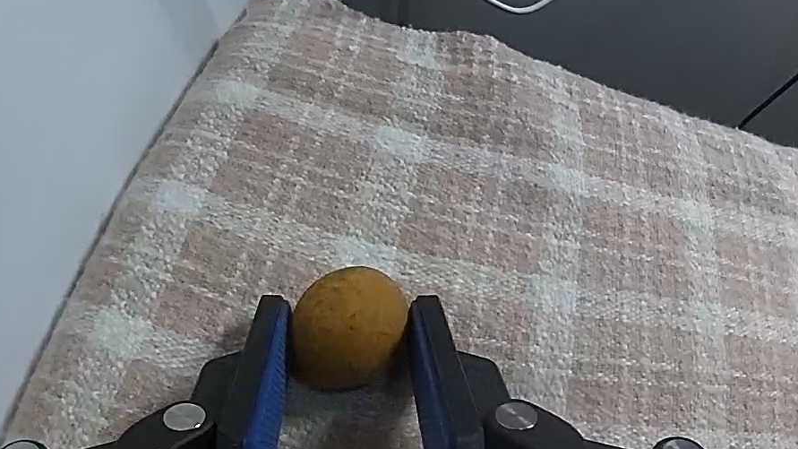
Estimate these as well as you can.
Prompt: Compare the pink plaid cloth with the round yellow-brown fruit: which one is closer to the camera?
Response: The round yellow-brown fruit

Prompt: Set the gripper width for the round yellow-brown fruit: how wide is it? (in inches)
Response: Roughly 0.9 in

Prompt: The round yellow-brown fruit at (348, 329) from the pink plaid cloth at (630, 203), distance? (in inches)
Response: Roughly 3.8 in

